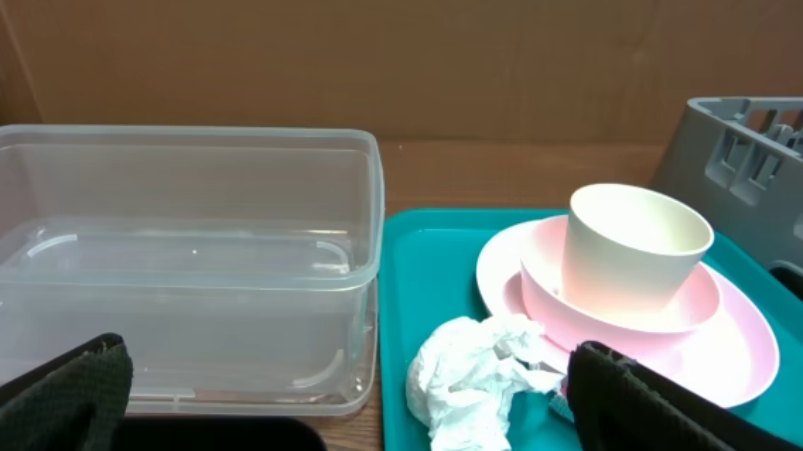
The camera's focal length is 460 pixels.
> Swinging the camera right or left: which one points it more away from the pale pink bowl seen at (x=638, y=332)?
left
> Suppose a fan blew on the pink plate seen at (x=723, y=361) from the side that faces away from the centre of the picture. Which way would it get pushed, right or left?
left
